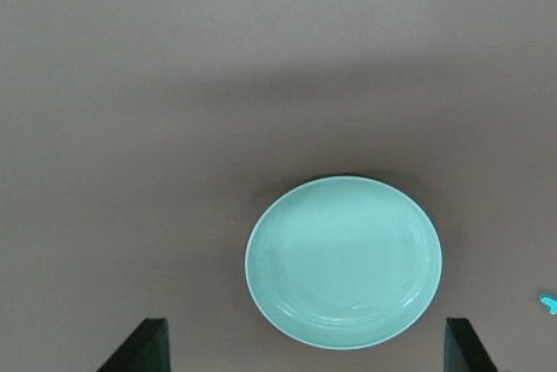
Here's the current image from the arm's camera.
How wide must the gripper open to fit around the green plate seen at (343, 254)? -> 19.7 centimetres
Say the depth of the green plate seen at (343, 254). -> 48.8 centimetres
